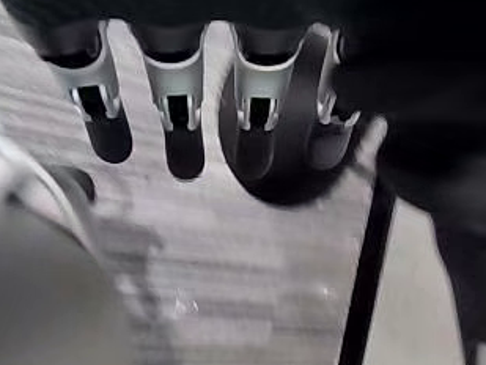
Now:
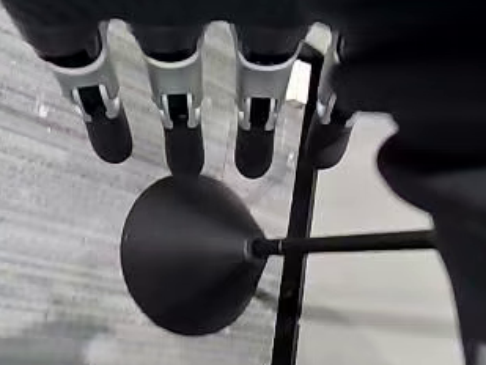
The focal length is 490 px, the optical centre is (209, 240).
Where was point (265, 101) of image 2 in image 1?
on the gripper
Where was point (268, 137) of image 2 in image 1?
on the gripper
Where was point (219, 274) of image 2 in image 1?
hidden
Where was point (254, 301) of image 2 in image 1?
[350, 177]
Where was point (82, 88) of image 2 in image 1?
on the gripper
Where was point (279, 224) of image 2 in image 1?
hidden
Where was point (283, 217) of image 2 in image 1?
hidden
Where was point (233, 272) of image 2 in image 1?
hidden
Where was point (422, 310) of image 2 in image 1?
out of view
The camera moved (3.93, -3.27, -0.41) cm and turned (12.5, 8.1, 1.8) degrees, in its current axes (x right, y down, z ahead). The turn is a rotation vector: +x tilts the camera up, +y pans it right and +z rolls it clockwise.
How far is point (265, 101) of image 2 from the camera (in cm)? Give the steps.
In image 1: it moves with the camera, so can't triangulate
Depth by eye ≈ 15.4 cm
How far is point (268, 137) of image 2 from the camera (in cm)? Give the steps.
In image 1: it moves with the camera, so can't triangulate
Depth by eye ≈ 17.5 cm
